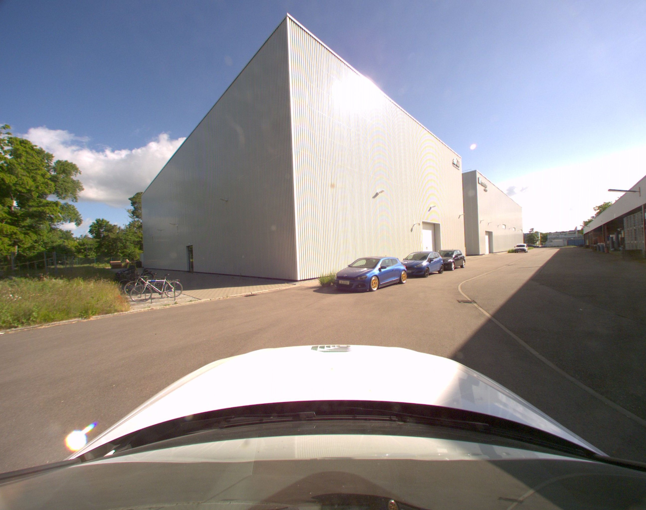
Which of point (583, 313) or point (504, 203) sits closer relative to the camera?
point (583, 313)

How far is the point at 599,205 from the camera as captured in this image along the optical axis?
77.9m

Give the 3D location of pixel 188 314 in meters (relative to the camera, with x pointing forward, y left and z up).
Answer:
(6.68, 3.84, -1.66)

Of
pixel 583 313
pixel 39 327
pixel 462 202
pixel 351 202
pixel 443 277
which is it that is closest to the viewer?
pixel 583 313

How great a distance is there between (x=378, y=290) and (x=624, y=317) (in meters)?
6.43

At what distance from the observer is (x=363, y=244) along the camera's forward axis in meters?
17.5

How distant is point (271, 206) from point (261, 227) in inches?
64.9

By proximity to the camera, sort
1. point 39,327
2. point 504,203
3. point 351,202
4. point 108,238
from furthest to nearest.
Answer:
1. point 108,238
2. point 504,203
3. point 351,202
4. point 39,327

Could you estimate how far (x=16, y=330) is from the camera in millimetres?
5922

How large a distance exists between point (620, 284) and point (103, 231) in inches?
3983

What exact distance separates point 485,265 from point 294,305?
19468mm

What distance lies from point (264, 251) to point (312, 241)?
351cm

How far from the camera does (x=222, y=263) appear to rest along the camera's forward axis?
66.3 feet

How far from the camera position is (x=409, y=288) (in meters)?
10.2

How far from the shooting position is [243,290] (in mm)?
11003

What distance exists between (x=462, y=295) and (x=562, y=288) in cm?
311

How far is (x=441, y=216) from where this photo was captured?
2848cm

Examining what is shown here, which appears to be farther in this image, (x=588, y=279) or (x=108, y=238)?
(x=108, y=238)

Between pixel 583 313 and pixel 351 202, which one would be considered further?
pixel 351 202

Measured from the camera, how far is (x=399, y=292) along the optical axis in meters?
9.32

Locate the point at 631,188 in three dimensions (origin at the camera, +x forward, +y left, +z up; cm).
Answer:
(1955, -2458, 523)

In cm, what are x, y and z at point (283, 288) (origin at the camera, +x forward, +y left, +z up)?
(1143, 208, -164)

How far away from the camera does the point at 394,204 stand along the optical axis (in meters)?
20.8
